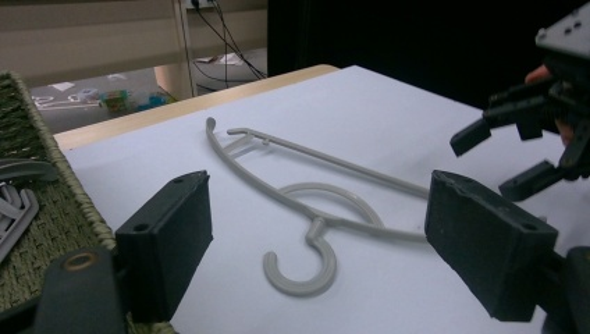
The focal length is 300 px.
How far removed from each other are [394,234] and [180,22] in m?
1.669

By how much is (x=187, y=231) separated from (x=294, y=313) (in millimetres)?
185

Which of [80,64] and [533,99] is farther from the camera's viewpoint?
[80,64]

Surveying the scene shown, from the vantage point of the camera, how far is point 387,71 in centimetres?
125.1

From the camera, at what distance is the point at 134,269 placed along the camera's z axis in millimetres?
68

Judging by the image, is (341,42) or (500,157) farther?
(341,42)

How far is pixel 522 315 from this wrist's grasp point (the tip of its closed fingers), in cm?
6.7

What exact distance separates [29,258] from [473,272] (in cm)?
32.9

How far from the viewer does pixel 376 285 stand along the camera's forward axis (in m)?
0.262

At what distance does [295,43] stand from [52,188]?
1.400m

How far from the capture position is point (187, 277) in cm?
8.2

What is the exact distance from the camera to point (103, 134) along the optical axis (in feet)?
1.532

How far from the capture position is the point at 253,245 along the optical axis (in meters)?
0.286

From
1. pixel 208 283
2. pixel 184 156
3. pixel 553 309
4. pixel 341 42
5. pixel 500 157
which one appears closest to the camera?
pixel 553 309

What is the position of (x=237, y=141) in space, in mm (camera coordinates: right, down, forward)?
(-78, -35, 407)

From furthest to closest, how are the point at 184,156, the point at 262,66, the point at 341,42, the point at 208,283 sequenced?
the point at 262,66 > the point at 341,42 > the point at 184,156 > the point at 208,283

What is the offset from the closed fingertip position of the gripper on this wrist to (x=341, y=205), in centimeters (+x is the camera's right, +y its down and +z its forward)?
(4.3, 3.5, 22.7)

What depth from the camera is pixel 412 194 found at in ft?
1.195

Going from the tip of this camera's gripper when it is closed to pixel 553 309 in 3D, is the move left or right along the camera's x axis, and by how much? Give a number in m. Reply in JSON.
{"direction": "right", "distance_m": 0.045}

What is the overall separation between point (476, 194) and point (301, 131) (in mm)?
390

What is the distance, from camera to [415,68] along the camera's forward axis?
1148mm

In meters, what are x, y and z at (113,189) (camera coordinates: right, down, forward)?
(-0.203, 0.026, 0.336)

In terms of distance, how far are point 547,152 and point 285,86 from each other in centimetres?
45.2

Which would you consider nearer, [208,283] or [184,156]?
[208,283]

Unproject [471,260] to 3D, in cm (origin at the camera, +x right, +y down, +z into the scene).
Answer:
(4.7, 2.5, 8.1)

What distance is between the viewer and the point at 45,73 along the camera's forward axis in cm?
136.2

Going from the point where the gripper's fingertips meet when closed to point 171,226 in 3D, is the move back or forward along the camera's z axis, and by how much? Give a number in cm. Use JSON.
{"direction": "back", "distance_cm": 4.0}
